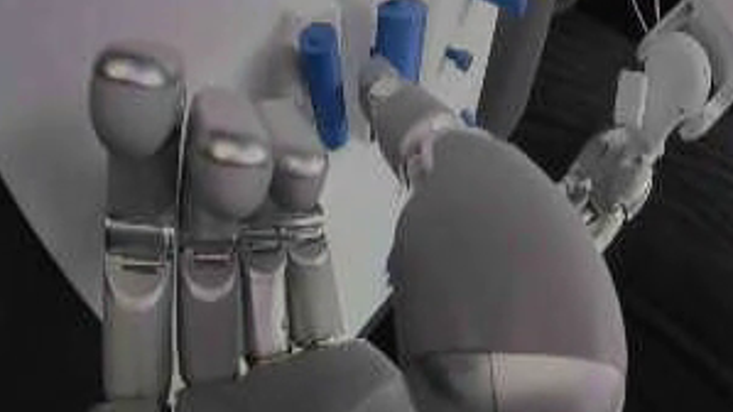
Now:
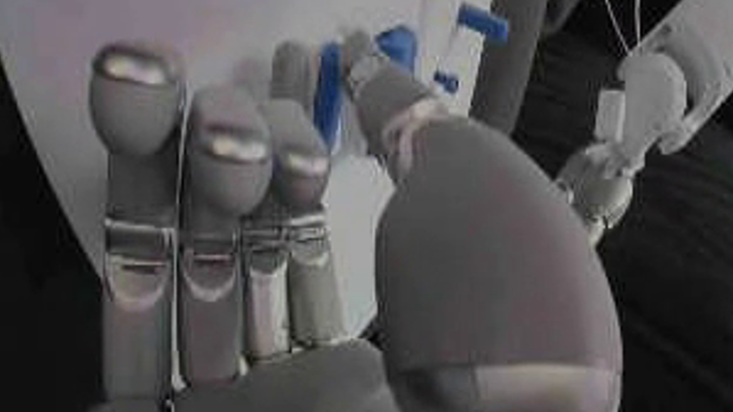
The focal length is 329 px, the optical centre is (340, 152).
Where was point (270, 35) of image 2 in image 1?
[266, 9]
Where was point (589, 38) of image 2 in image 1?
[604, 16]
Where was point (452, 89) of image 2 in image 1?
[464, 67]
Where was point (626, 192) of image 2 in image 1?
[646, 181]
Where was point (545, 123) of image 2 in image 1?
[560, 104]
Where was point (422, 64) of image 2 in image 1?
[432, 38]
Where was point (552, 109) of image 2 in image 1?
[565, 87]
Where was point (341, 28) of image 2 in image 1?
out of view
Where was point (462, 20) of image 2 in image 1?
out of view
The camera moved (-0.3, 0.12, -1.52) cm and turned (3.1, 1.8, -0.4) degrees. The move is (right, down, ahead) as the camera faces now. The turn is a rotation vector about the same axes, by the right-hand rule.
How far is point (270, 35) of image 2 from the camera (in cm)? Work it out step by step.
In image 1: (266, 9)
Lens distortion: too large to triangulate
Depth by eye: about 13.6 cm
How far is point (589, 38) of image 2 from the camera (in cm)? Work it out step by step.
In image 1: (604, 16)
Lens distortion: too large to triangulate
Depth by eye: about 243.2 cm
